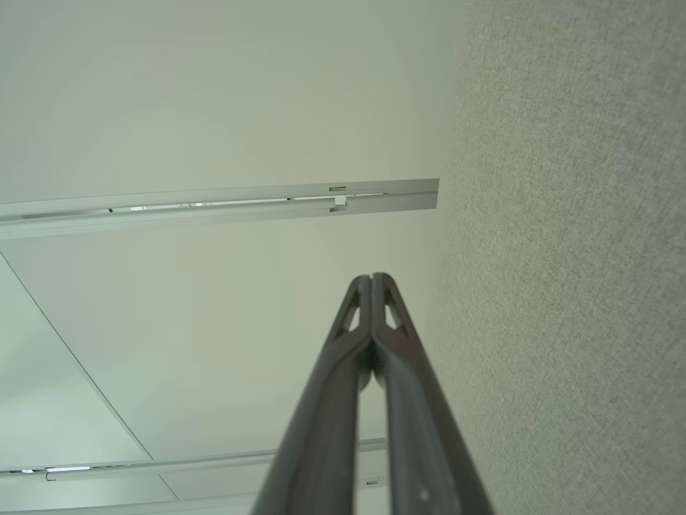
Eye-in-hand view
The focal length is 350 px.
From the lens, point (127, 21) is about 57.8 cm away.
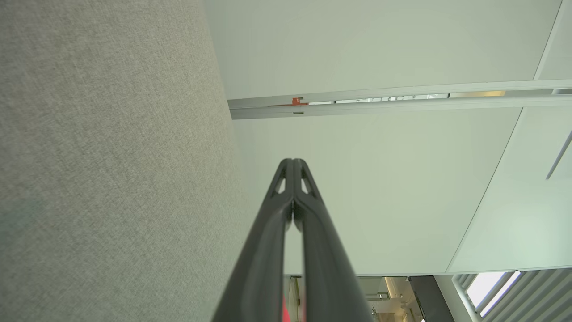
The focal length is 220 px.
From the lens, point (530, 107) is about 67.6 cm away.
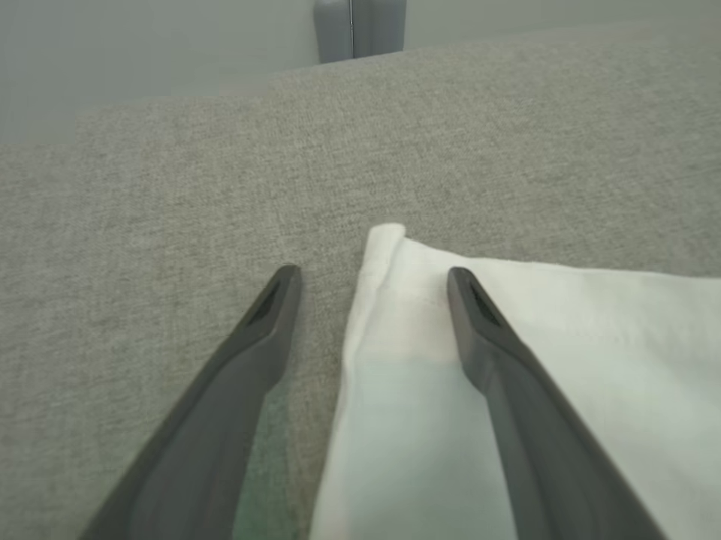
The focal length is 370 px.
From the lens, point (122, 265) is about 10.6 cm away.
